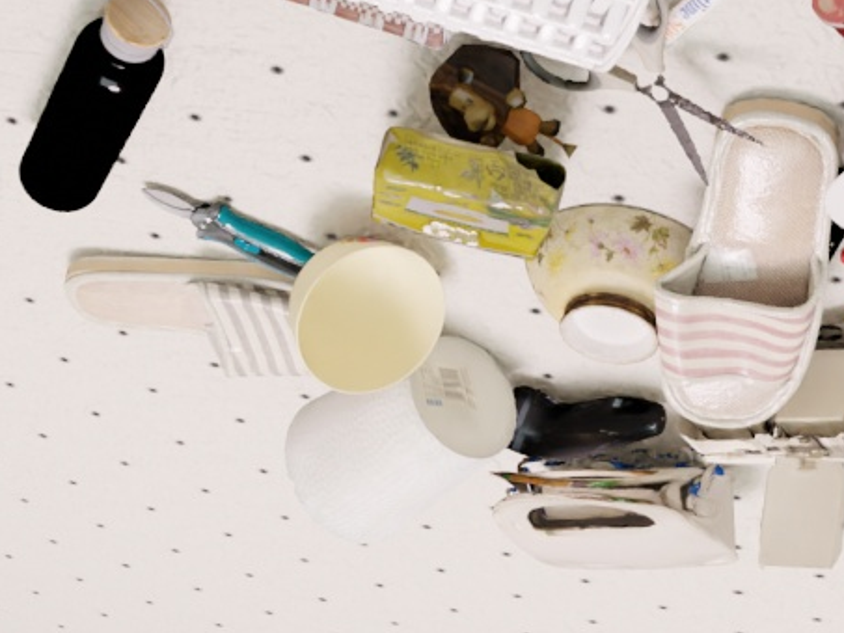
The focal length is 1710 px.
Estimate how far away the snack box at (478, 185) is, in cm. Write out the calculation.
Edges: (374, 171), (556, 214)
Real size across the line of sight ≈ 12.3 cm
Size in pixels = √((556 - 374)² + (214 - 171)²) = 187 px
Distance = focal length · real size / size in pixels = 1710 · 12.3 / 187 = 112.5 cm
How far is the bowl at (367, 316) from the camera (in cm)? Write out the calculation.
Edges: (289, 316), (445, 316)
Real size across the line of sight ≈ 11.6 cm
Size in pixels = 445 - 289 = 156 px
Distance = focal length · real size / size in pixels = 1710 · 11.6 / 156 = 127.2 cm
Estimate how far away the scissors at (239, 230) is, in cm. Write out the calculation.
Edges: (142, 189), (311, 260)
Real size across the line of sight ≈ 13.8 cm
Size in pixels = √((311 - 142)² + (260 - 189)²) = 183 px
Distance = focal length · real size / size in pixels = 1710 · 13.8 / 183 = 129.0 cm
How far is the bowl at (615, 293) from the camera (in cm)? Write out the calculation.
Edges: (630, 205), (581, 355)
Real size across the line of sight ≈ 11.3 cm
Size in pixels = √((630 - 581)² + (355 - 205)²) = 158 px
Distance = focal length · real size / size in pixels = 1710 · 11.3 / 158 = 122.3 cm
